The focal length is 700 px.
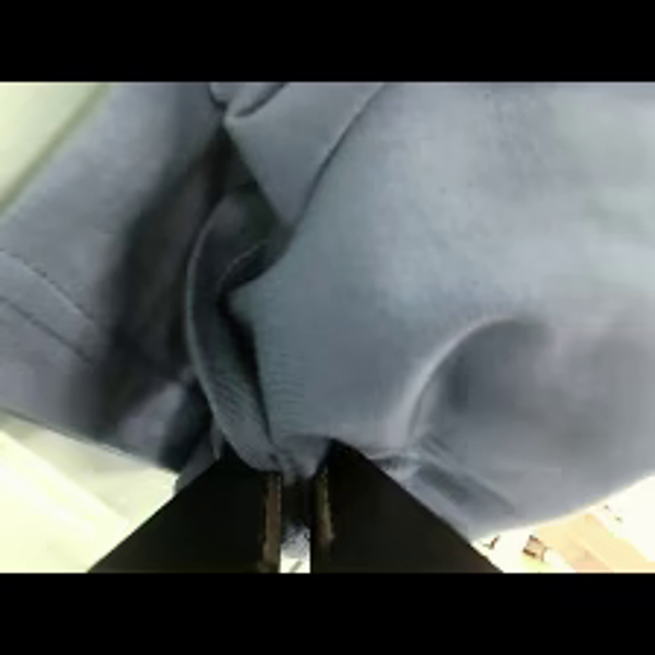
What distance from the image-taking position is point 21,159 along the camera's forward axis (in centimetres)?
10.9

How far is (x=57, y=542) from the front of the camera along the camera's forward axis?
15.9 cm

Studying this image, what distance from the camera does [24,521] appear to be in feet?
0.484

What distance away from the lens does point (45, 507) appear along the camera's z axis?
0.149 meters
